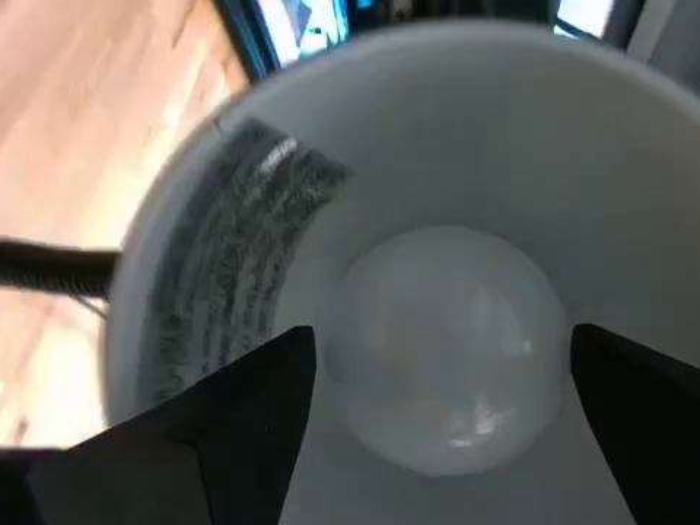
Input: Give an estimate of the distance between the point at 336,98 and the point at 454,464. (Unit: cm) Digits only.
Output: 9.2
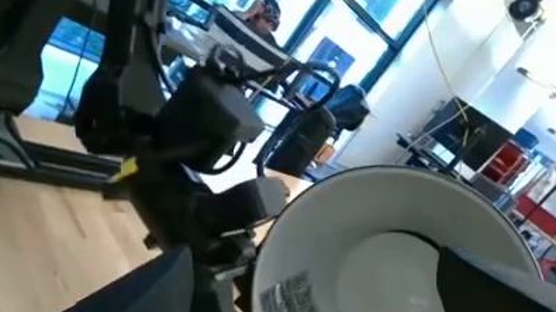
Input: Give an estimate of the distance between the point at 182,218 and the point at 111,33. (Unit: cm) Digits only.
Output: 17.9
